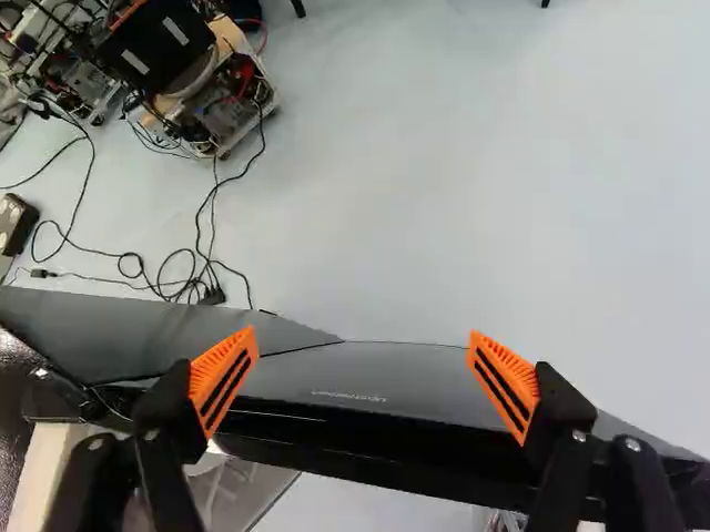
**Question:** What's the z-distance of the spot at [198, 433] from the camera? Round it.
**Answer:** I'd say 12 cm.

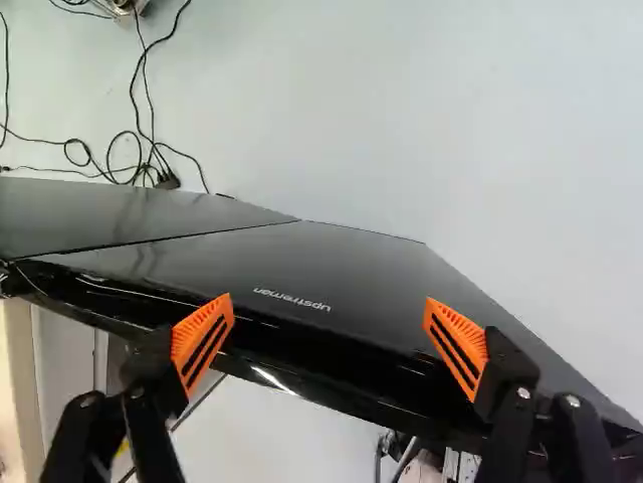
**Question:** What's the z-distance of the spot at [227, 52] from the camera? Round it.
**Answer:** I'd say 91 cm.

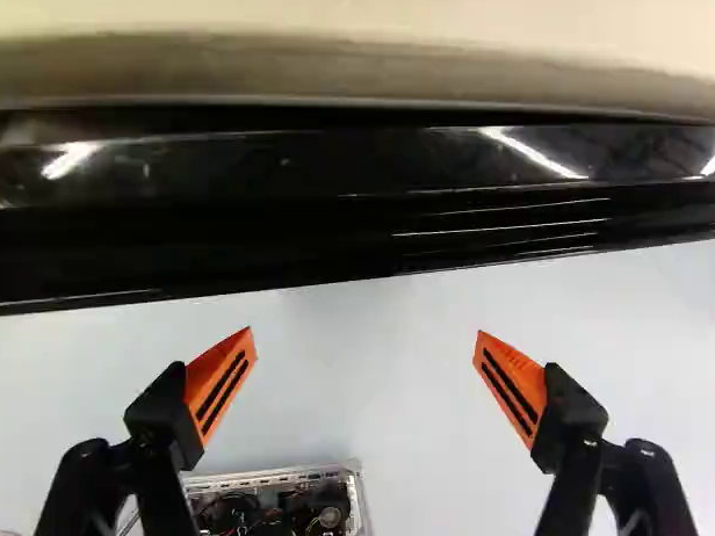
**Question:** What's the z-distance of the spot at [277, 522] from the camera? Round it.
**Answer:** I'd say 69 cm.

